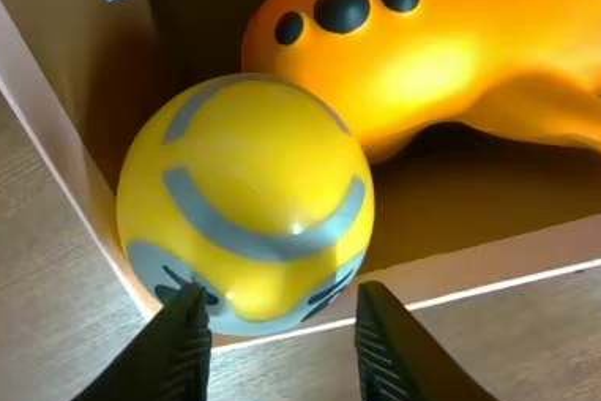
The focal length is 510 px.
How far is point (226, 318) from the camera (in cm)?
10.3
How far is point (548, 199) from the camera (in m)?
0.124
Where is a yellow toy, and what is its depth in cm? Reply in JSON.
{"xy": [245, 188], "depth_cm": 9.9}
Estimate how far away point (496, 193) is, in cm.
13.3
